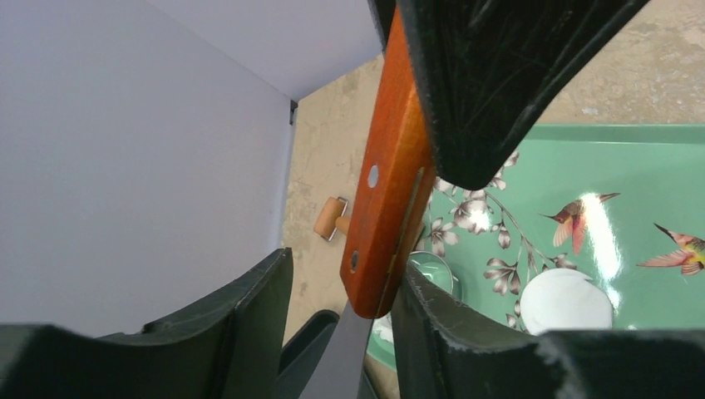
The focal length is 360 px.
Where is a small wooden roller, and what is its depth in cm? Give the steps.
Pixel: (331, 222)
Opposite edges: (326, 239), (345, 198)
Span in the image = √((345 - 326)² + (239 - 198)²) = 45 px
True span ≈ 6.9 cm
Depth = focal length × true span / span in the image = 360 × 6.9 / 45 = 55.2 cm
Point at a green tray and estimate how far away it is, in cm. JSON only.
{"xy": [579, 161], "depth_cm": 36.1}
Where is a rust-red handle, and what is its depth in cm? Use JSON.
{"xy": [397, 176], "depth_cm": 8.9}
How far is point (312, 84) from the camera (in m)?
0.742
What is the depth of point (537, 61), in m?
0.072
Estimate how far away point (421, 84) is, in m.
0.074
